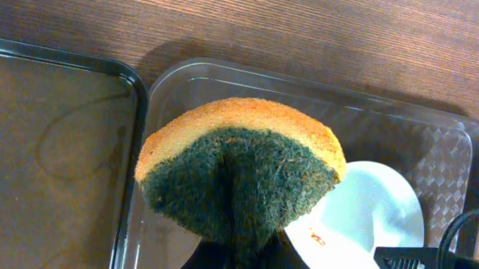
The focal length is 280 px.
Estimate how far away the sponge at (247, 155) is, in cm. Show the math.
Physical size ≈ 4.5 cm
Endpoints: (179, 224), (293, 110)
Size in pixels = √((293 − 179)² + (224 − 110)²) = 161 px
Depth = focal length × physical size ÷ size in pixels = 280 × 4.5 ÷ 161 = 7.8 cm
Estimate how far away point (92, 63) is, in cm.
19.8
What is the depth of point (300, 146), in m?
0.07
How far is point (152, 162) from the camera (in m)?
0.07
